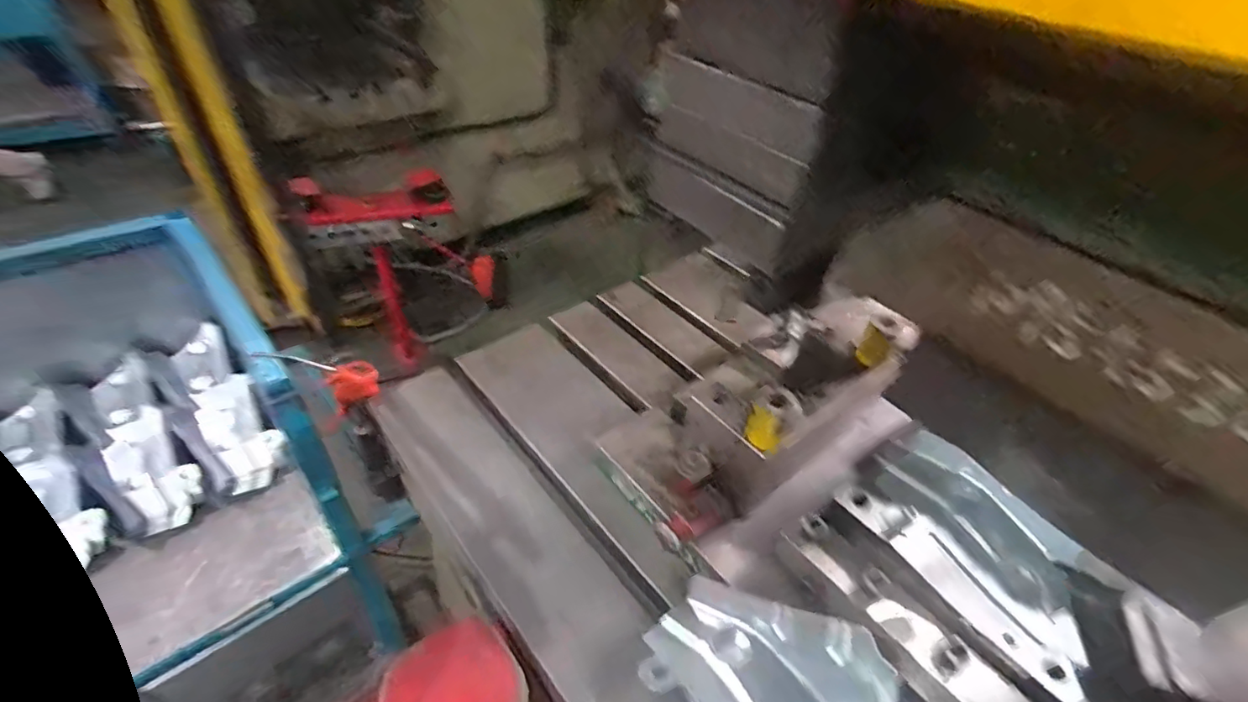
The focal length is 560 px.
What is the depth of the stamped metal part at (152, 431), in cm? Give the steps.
Edge pixels: (106, 376), (184, 525)
Real size ≈ 30.8 cm
Size in pixels = sqrt((184 - 106)^2 + (525 - 376)^2) = 168 px
Depth = focal length * real size / size in pixels = 560 * 30.8 / 168 = 102.7 cm
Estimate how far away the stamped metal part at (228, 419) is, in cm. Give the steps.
Edge pixels: (191, 335), (267, 487)
Real size ≈ 32.9 cm
Size in pixels = sqrt((267 - 191)^2 + (487 - 335)^2) = 170 px
Depth = focal length * real size / size in pixels = 560 * 32.9 / 170 = 108.4 cm
